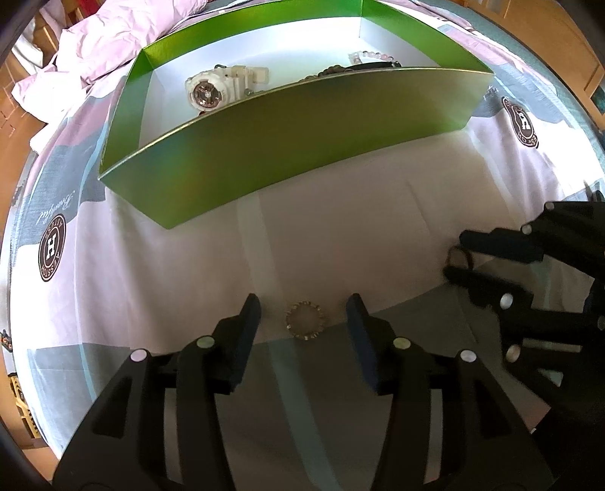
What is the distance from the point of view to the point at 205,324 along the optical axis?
0.404ft

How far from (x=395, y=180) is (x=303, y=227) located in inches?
2.83

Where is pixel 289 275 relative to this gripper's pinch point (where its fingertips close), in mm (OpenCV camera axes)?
(-7, -15, 0)

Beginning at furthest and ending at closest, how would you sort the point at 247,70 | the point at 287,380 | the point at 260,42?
the point at 260,42 > the point at 247,70 > the point at 287,380

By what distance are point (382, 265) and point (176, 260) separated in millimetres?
129

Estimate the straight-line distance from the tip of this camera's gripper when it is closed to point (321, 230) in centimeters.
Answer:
4.3

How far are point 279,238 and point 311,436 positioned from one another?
122mm

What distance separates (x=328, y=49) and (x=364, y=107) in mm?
188

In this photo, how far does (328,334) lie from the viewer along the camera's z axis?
11.9 cm

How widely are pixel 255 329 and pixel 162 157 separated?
0.093m

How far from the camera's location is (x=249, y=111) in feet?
0.291

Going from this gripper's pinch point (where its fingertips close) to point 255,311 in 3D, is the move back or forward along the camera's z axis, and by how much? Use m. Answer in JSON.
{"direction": "back", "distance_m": 0.022}

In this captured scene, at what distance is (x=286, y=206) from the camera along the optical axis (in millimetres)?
144

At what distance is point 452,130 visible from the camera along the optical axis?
0.530 ft

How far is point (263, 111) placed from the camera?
0.092 meters

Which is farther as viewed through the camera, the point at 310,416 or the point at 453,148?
the point at 453,148

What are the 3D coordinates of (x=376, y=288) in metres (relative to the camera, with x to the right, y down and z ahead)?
(0.042, 0.027, 0.126)

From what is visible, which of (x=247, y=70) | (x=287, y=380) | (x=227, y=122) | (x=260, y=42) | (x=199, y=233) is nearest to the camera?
(x=227, y=122)

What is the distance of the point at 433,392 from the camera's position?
10.2 cm

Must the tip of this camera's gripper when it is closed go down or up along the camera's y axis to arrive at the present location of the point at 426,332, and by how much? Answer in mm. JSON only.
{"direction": "down", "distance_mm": 20}

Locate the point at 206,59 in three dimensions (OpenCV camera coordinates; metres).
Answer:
(-0.111, -0.209, 0.191)

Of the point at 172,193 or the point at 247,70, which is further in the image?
the point at 247,70

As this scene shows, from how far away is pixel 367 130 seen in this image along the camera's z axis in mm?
131

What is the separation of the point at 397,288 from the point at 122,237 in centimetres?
19.6

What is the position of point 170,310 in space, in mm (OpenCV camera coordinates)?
(-84, 44, 126)

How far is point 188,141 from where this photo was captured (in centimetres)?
8.9

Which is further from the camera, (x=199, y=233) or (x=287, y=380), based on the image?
(x=199, y=233)
